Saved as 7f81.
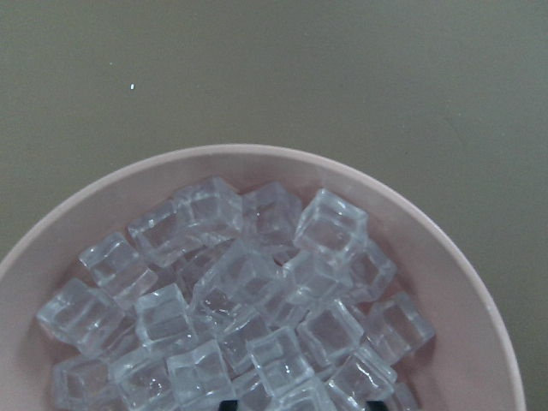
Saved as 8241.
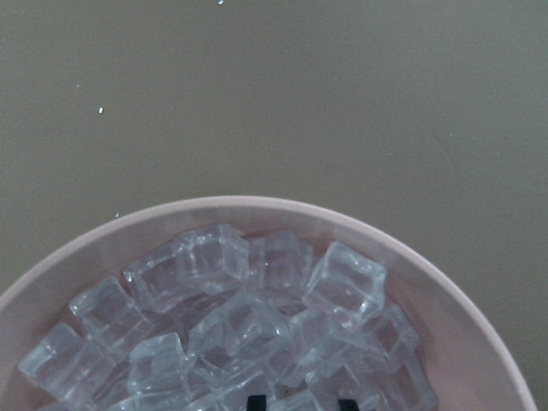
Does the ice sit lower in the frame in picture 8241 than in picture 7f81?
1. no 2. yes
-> 2.
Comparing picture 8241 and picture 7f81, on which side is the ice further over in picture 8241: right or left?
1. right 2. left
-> 2.
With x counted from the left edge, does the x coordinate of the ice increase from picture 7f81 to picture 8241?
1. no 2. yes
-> 1.
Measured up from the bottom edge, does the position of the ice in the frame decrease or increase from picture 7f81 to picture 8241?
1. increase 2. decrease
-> 2.
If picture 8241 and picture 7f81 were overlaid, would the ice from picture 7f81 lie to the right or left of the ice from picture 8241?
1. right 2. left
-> 1.
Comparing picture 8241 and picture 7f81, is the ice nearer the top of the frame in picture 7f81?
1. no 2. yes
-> 2.
